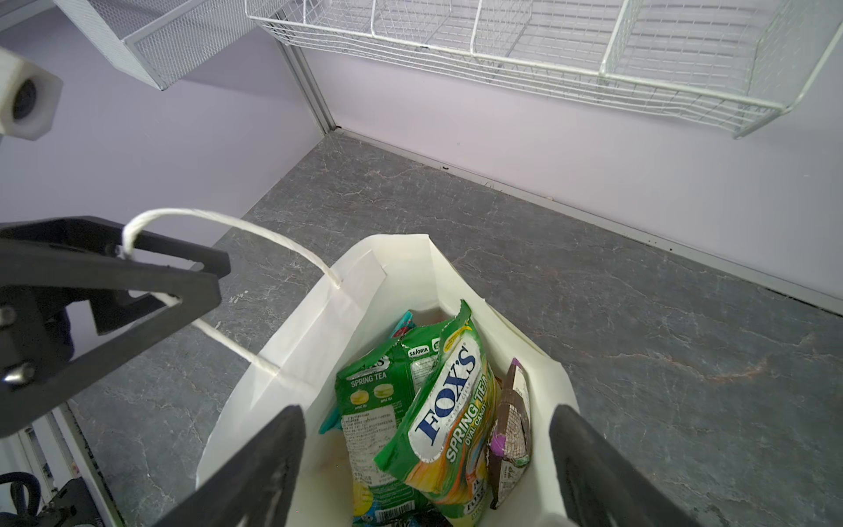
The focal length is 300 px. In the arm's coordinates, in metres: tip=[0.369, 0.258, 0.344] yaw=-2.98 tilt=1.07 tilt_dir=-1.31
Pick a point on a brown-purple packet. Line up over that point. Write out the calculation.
Brown-purple packet: at (513, 424)
Spot straight below the gripper: (461, 449)
Offset right in the picture ~ 0.042 m
Offset up in the picture ~ 0.014 m
Picture right, in the arm's axes = (cos(yaw), sin(yaw)) = (cos(-2.98), sin(-2.98)) = (-0.987, -0.161)
Picture up, in the arm's axes = (-sin(yaw), cos(yaw)) = (0.161, -0.987)
Move = offset right * picture right + offset up * picture up = 0.042 * (-0.987, -0.161) + 0.014 * (0.161, -0.987) = (-0.039, -0.021) m
Target = tip + move = (0.369, 0.258) + (-0.039, -0.021) = (0.330, 0.237) m
Length of the move = sqrt((-0.039)**2 + (-0.021)**2) = 0.044 m
Lined up before the move (within 0.02 m)? 0.044 >= 0.02, so no
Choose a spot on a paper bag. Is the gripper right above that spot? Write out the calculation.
Paper bag: at (314, 337)
Spot straight below the gripper: (461, 449)
Offset right in the picture ~ -0.091 m
Offset up in the picture ~ 0.059 m
Picture right, in the arm's axes = (cos(yaw), sin(yaw)) = (cos(-2.98), sin(-2.98)) = (-0.987, -0.161)
Picture up, in the arm's axes = (-sin(yaw), cos(yaw)) = (0.161, -0.987)
Move = offset right * picture right + offset up * picture up = -0.091 * (-0.987, -0.161) + 0.059 * (0.161, -0.987) = (0.099, -0.044) m
Target = tip + move = (0.369, 0.258) + (0.099, -0.044) = (0.468, 0.214) m
Length of the move = sqrt(0.099**2 + (-0.044)**2) = 0.108 m
Lined up (within 0.02 m)? 0.108 >= 0.02, so no
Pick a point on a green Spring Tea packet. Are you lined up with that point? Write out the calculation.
Green Spring Tea packet: at (379, 396)
Spot straight below the gripper: (461, 449)
Offset right in the picture ~ -0.071 m
Offset up in the picture ~ 0.039 m
Picture right, in the arm's axes = (cos(yaw), sin(yaw)) = (cos(-2.98), sin(-2.98)) = (-0.987, -0.161)
Picture up, in the arm's axes = (-sin(yaw), cos(yaw)) = (0.161, -0.987)
Move = offset right * picture right + offset up * picture up = -0.071 * (-0.987, -0.161) + 0.039 * (0.161, -0.987) = (0.076, -0.027) m
Target = tip + move = (0.369, 0.258) + (0.076, -0.027) = (0.445, 0.231) m
Length of the move = sqrt(0.076**2 + (-0.027)**2) = 0.081 m
Lined up (within 0.02 m)? 0.081 >= 0.02, so no
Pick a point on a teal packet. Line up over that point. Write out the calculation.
Teal packet: at (404, 319)
Spot straight below the gripper: (461, 449)
Offset right in the picture ~ -0.049 m
Offset up in the picture ~ 0.104 m
Picture right, in the arm's axes = (cos(yaw), sin(yaw)) = (cos(-2.98), sin(-2.98)) = (-0.987, -0.161)
Picture up, in the arm's axes = (-sin(yaw), cos(yaw)) = (0.161, -0.987)
Move = offset right * picture right + offset up * picture up = -0.049 * (-0.987, -0.161) + 0.104 * (0.161, -0.987) = (0.065, -0.095) m
Target = tip + move = (0.369, 0.258) + (0.065, -0.095) = (0.434, 0.163) m
Length of the move = sqrt(0.065**2 + (-0.095)**2) = 0.115 m
Lined up before the move (within 0.02 m)? 0.115 >= 0.02, so no
